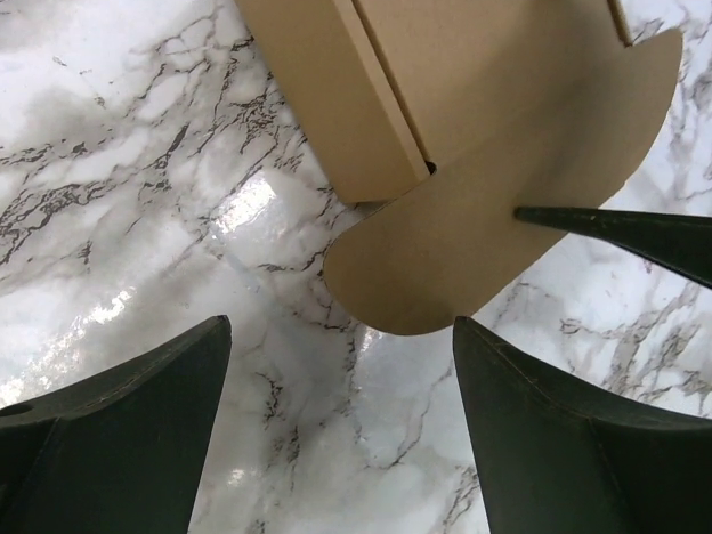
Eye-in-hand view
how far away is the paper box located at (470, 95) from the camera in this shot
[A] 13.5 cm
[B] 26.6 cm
A
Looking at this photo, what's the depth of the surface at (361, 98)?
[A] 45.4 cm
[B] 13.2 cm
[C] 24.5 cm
B
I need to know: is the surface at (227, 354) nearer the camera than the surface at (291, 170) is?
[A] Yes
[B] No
A
